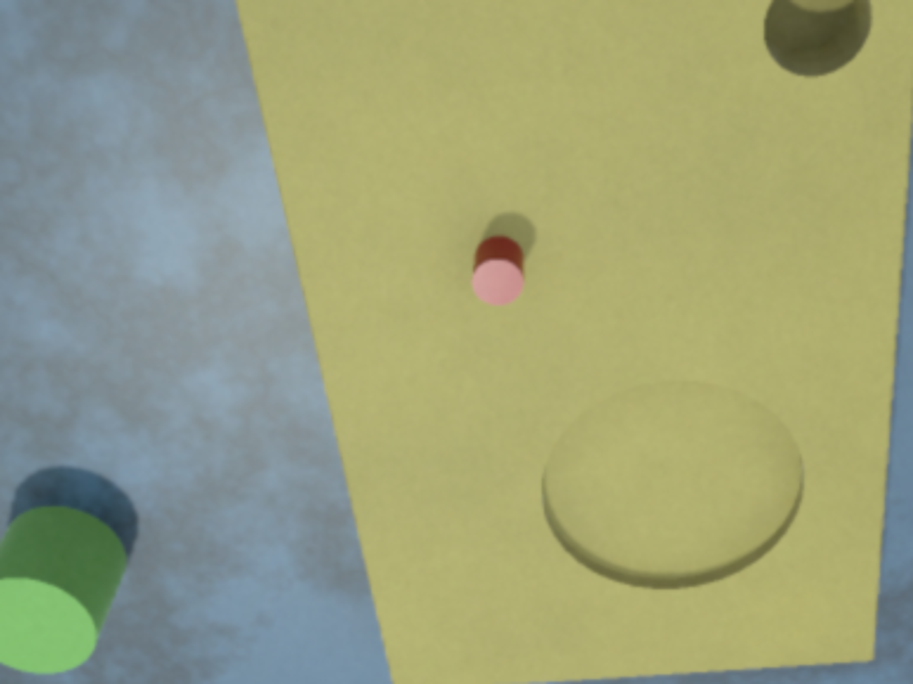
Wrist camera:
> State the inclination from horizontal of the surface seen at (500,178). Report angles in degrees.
0
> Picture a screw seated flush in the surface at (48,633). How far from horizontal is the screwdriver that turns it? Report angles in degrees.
90
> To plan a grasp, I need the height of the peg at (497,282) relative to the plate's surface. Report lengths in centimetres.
0.8
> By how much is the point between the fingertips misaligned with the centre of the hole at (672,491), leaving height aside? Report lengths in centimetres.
5.1
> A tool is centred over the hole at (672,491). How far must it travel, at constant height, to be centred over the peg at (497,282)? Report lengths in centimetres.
5.5
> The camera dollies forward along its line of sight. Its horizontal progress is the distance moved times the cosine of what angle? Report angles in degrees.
59
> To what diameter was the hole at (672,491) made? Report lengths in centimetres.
4.7
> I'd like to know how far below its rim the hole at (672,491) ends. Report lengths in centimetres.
0.3
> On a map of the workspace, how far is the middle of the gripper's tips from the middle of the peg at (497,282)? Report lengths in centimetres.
0.6
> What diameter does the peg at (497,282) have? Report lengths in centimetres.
0.8
